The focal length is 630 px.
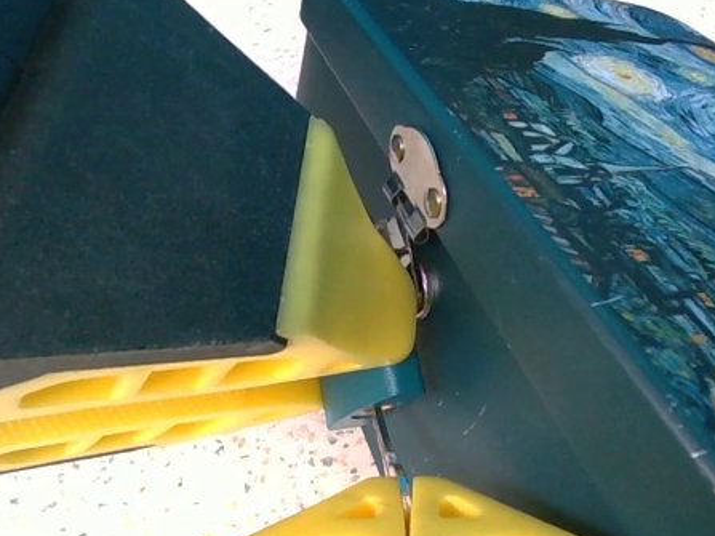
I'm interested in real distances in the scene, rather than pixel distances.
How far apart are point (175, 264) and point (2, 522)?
7.25 inches

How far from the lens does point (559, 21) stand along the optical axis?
16.1 cm

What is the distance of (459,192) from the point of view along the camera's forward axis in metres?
0.096

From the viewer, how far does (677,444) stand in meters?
0.062

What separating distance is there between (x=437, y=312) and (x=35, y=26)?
2.73 inches

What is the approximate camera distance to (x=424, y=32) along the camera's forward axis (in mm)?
128

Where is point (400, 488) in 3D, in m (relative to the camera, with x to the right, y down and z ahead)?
(0.006, 0.030, 0.085)

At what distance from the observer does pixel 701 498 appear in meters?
0.059

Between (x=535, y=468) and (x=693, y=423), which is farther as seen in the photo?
(x=535, y=468)

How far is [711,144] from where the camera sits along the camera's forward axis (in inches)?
4.81

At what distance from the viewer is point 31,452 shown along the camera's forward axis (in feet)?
0.318

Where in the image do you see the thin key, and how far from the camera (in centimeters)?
(384,440), 11.8 centimeters

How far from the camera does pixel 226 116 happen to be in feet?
0.264

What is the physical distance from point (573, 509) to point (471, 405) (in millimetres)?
23

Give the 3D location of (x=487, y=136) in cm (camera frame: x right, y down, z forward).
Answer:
(2.1, -2.1, 10.0)

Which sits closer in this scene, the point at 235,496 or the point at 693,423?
the point at 693,423

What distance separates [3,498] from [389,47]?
0.192 metres
